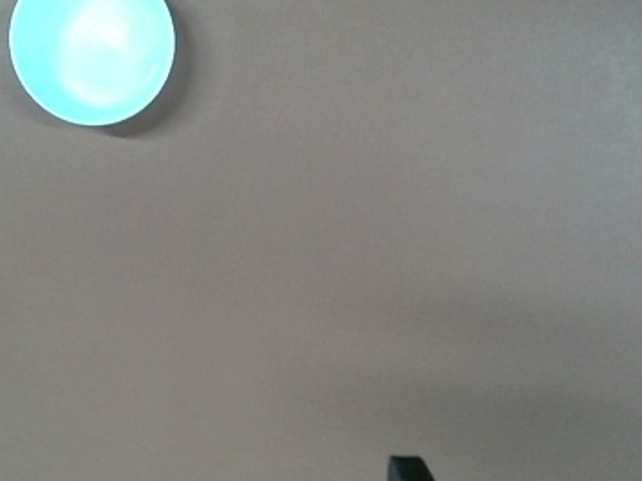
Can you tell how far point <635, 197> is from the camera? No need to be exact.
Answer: 0.58 m
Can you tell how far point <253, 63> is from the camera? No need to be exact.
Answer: 0.53 m
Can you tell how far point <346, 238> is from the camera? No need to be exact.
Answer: 0.56 m
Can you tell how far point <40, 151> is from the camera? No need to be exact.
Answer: 0.53 m
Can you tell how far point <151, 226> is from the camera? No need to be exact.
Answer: 0.55 m
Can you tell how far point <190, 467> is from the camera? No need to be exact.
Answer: 0.59 m
